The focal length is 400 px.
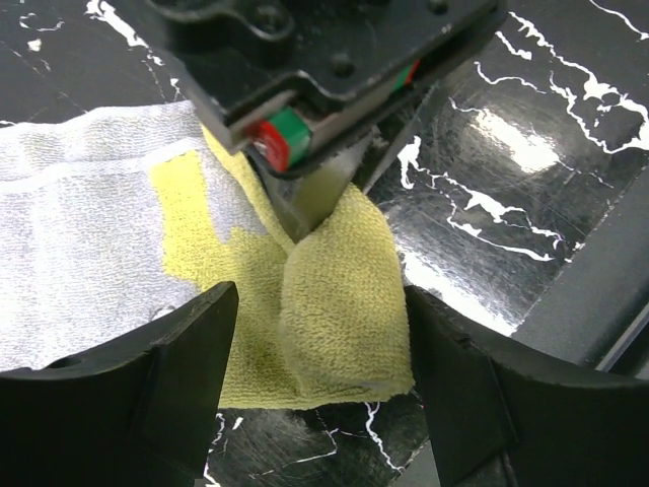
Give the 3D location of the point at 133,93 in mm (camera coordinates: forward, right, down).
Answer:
(184, -91, -72)

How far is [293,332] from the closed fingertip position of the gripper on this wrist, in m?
0.029

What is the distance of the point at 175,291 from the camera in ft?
0.567

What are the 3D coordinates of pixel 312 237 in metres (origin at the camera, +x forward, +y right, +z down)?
(0.121, -0.004, -0.003)

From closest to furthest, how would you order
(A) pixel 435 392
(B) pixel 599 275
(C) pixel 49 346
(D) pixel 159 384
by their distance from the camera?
(D) pixel 159 384
(A) pixel 435 392
(B) pixel 599 275
(C) pixel 49 346

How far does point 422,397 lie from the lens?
12.7 cm

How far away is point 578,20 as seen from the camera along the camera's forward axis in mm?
164

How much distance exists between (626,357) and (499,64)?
0.130m

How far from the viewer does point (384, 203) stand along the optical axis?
167 mm

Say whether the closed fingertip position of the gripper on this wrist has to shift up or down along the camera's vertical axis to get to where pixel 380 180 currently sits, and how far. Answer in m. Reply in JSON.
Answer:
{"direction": "up", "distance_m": 0.048}

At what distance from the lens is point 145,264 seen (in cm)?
17.6

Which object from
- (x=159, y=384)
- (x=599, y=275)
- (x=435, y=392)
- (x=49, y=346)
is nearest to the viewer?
(x=159, y=384)

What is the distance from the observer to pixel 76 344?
0.579 feet

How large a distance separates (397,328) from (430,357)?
0.51 inches

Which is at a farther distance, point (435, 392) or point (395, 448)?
point (395, 448)

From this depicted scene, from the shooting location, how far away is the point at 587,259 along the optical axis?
15.7 cm

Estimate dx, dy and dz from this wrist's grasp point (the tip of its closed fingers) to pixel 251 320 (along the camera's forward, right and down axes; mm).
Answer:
(13, -28, 11)

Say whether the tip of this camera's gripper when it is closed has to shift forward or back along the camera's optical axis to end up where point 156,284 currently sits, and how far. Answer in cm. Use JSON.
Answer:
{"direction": "forward", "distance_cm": 2.5}

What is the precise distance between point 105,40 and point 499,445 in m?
0.226

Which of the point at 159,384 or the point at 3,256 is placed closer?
the point at 159,384

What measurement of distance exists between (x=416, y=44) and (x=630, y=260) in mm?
150

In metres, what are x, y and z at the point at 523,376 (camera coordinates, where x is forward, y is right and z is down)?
(0.067, 0.034, 0.022)

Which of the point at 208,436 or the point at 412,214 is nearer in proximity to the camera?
the point at 208,436

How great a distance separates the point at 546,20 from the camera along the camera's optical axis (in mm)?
165

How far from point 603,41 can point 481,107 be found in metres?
0.056

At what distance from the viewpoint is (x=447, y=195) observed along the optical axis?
6.47 inches

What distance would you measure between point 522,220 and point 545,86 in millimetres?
57
